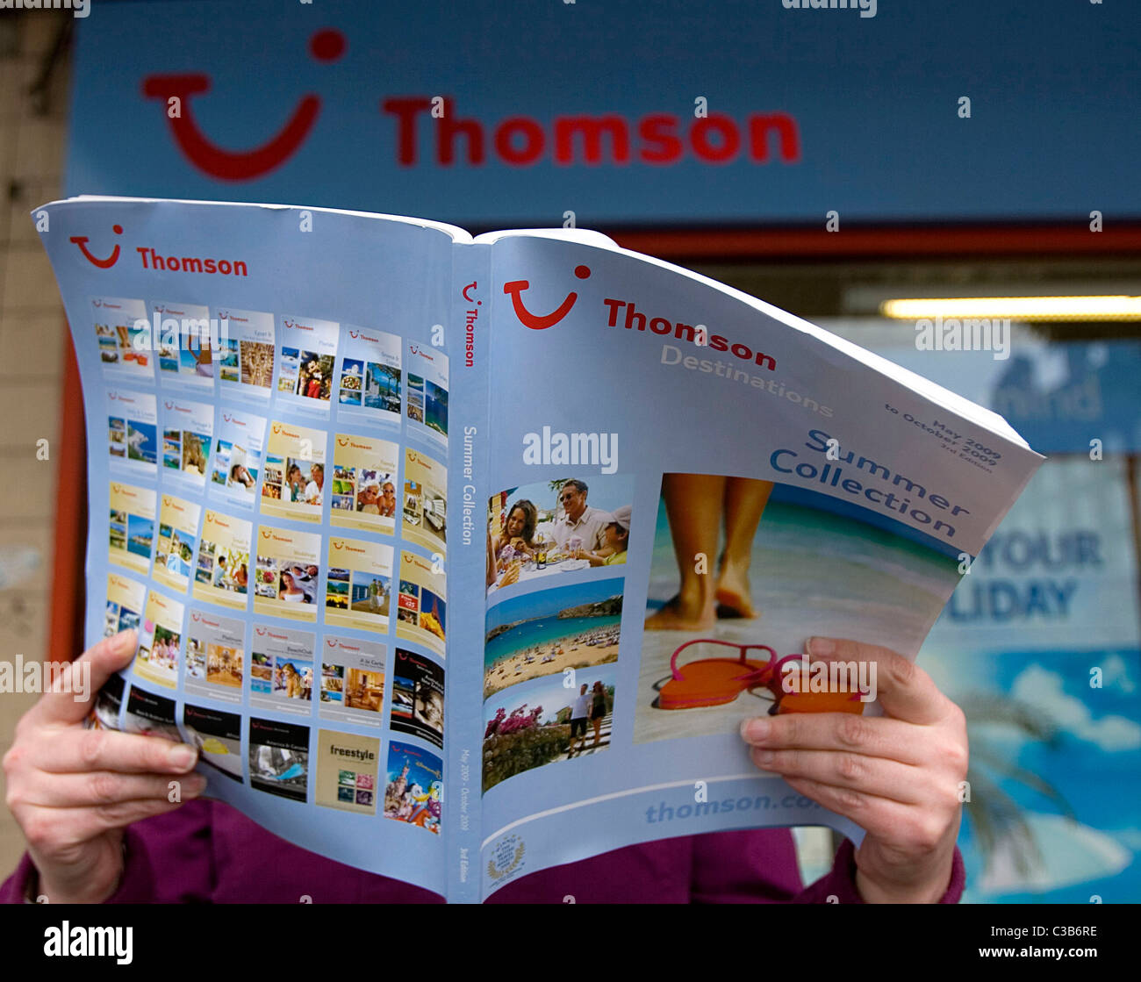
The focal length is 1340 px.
What distance is the brochure cover from the camera at? Tell me briefly.
Answer: The brochure cover sits about 589 mm away.
Estimate the actual length of the brochure spine. Tell me briefly.
Answer: My estimate is 289 mm.
Would you mind estimating how wide the brochure spine is? Tell me briefly.
Answer: roughly 16 mm
Find the distance between the brochure spine and the camera. Tell me briefly.
Answer: Close to 588 mm.
Edge to edge, how wide is the brochure cover? Tell me briefly.
Answer: Looks like 396 mm.
